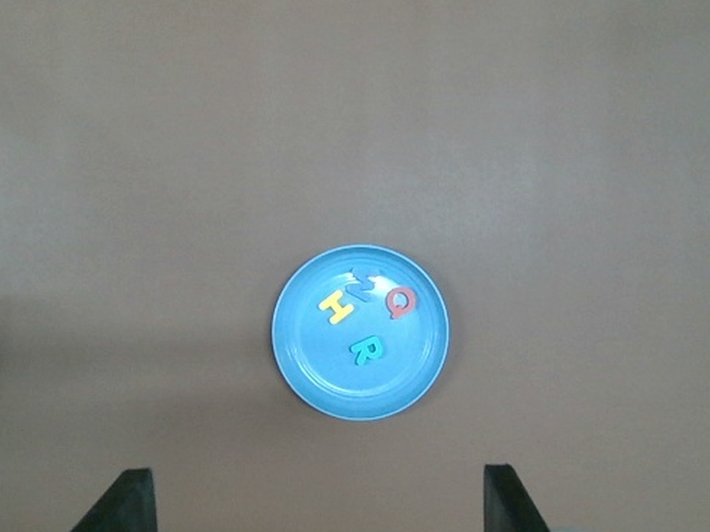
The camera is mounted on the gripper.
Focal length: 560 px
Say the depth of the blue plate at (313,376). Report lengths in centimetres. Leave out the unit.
64.2
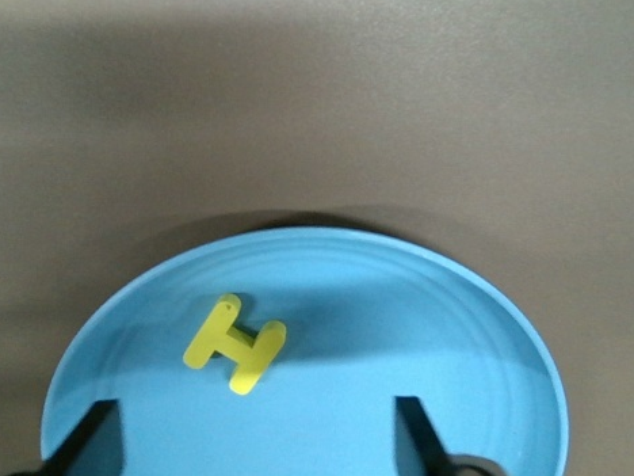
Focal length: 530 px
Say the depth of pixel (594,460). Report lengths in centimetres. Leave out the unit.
24.0
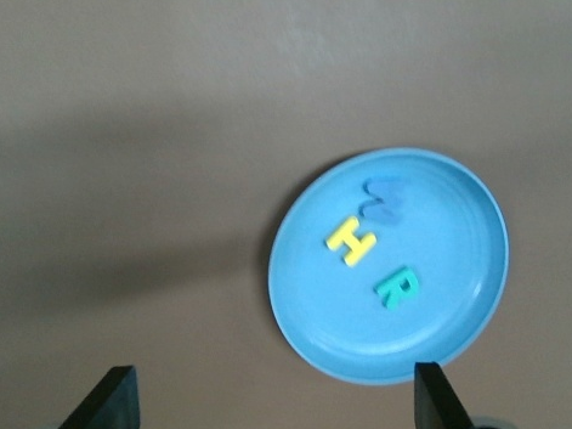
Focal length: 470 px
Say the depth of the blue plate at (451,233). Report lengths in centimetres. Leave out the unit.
38.8
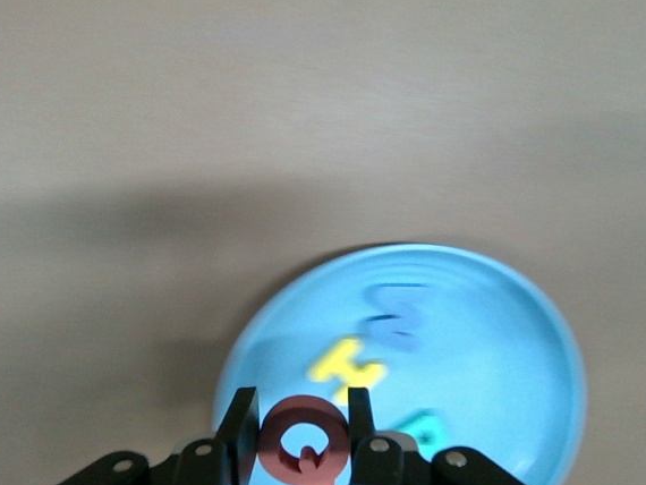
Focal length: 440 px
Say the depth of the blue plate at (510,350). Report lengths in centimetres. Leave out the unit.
24.9
